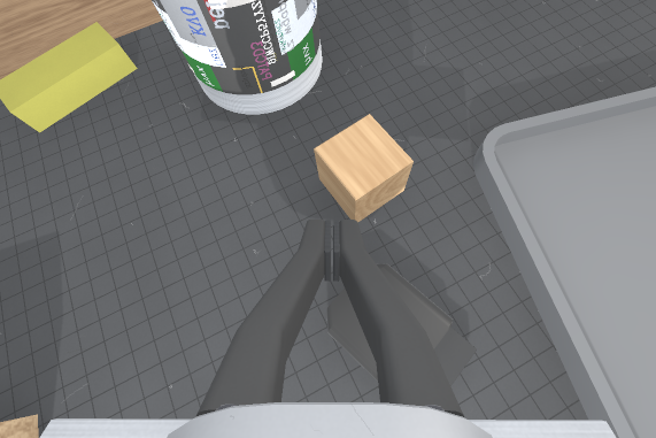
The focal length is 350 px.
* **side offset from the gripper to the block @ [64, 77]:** 13.2 centimetres to the left
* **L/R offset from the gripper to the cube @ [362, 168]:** 1.2 centimetres to the right
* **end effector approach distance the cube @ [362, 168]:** 1.5 centimetres
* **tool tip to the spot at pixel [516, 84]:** 12.9 centimetres
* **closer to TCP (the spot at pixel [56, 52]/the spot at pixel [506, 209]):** the spot at pixel [506, 209]
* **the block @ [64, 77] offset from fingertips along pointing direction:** 7.4 centimetres
